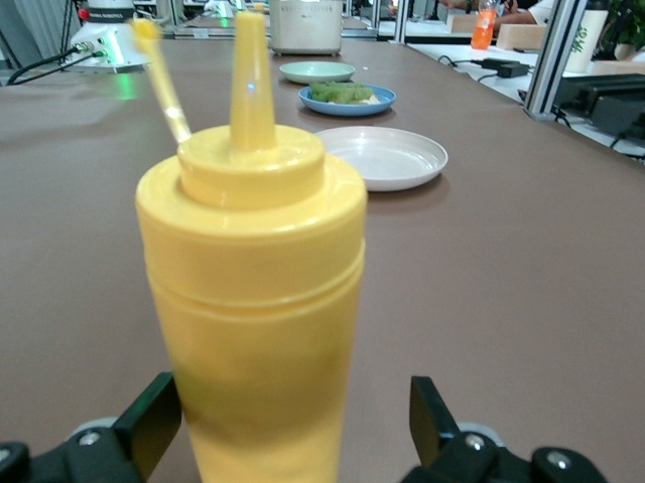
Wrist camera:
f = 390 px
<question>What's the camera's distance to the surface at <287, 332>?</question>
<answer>10 centimeters</answer>
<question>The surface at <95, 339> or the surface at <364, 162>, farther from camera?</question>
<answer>The surface at <364, 162></answer>
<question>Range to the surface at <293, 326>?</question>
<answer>10 centimeters</answer>
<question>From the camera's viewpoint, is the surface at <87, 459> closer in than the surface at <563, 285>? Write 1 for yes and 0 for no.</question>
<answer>1</answer>
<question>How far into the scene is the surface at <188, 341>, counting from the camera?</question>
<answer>11 centimeters</answer>
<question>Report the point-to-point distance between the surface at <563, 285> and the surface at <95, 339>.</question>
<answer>37 centimeters</answer>
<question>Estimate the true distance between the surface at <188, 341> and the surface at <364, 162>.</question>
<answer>46 centimeters</answer>
